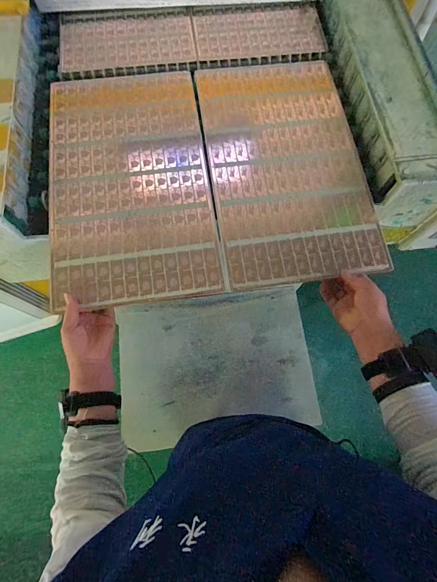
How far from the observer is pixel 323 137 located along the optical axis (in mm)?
651

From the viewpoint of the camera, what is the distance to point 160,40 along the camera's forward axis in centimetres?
71.9

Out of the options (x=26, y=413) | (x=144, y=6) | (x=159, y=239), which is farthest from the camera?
(x=26, y=413)

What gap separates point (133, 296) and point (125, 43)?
60.0 centimetres

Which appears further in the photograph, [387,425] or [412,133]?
[412,133]

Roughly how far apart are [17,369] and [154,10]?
1.48 meters

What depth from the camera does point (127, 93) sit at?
2.197ft

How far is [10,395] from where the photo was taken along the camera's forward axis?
1.43 meters

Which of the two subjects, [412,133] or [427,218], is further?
[427,218]

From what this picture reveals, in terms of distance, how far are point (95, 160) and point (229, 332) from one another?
62.9cm

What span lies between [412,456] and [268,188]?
1.597ft

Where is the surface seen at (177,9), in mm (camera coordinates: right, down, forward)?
(-98, -673, 747)

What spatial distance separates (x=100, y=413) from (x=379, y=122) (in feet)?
2.39

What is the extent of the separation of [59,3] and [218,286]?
750 mm

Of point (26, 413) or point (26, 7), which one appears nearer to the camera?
point (26, 7)

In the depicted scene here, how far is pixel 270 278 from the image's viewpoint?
561 mm

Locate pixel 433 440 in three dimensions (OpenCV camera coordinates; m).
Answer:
(0.264, 0.184, 0.384)

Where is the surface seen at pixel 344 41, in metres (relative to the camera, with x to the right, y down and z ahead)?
(0.283, -0.561, 0.703)

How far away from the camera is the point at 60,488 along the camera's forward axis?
41.8cm

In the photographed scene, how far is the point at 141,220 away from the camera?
0.58m

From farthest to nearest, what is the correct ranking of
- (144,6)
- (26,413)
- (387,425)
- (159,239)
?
(26,413)
(144,6)
(159,239)
(387,425)

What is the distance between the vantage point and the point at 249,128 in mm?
652

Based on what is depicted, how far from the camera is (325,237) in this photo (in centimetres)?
58.0
